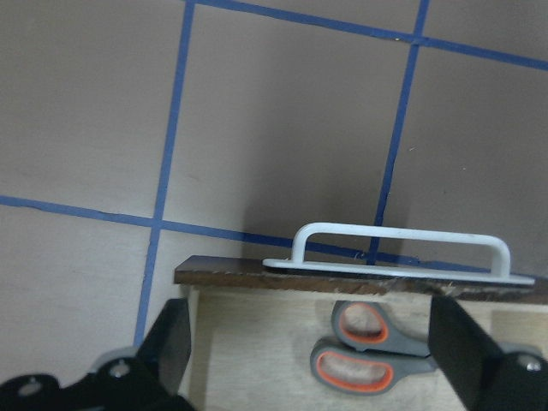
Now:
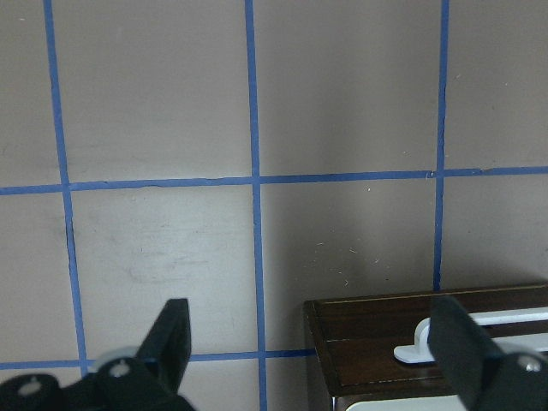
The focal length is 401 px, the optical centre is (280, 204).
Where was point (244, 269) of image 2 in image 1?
[124, 324]
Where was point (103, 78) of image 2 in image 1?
out of view
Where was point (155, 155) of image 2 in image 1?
[44, 172]
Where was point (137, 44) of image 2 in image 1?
[48, 43]
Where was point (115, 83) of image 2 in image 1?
[13, 81]
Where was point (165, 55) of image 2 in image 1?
[78, 61]
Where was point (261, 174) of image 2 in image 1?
[164, 218]
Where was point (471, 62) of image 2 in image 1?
[428, 139]
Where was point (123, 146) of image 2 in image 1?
[8, 155]
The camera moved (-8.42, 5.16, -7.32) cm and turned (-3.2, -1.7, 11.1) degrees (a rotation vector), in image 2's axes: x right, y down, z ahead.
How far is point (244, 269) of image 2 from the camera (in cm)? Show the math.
In image 1: (124, 324)
Lens distortion: small
Without the rotation = (124, 324) rotated by (3.2, 1.7, -11.1) degrees = (163, 325)
Disparity in x = 163 - 244 = -81 px
Pixels from centre = 163 - 280 = -117 px
Depth = (focal length * move right - pixels from centre * move ahead) / disparity = (401 * (-8.42) - (-117) * (-7.32)) / (-81) = (-3376.42 - 856.44) / (-81) = -4232.86 / (-81) = 52.3 cm
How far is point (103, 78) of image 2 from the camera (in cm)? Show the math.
In image 1: out of view, so can't triangulate
Depth by eye ≈ 48.6 cm
